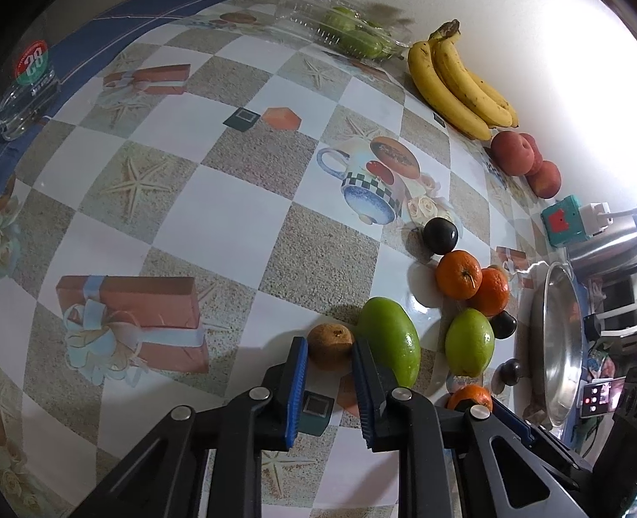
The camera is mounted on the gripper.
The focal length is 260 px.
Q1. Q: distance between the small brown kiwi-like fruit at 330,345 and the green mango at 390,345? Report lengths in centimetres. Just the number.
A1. 3.0

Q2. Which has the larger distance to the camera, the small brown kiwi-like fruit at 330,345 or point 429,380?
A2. point 429,380

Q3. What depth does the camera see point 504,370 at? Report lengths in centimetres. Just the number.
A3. 18.3

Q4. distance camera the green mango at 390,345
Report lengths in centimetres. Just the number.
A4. 12.1

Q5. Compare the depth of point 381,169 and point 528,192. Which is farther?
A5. point 528,192

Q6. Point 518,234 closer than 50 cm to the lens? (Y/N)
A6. Y

